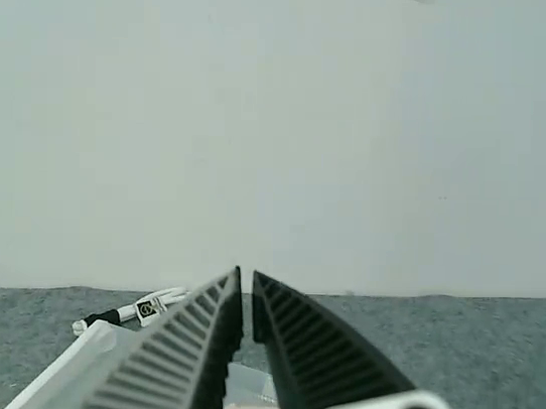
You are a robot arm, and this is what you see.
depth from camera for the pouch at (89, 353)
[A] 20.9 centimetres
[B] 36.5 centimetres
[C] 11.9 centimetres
B

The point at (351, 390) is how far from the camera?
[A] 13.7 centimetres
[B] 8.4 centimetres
B

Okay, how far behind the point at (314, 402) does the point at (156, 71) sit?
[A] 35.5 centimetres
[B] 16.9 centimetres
A

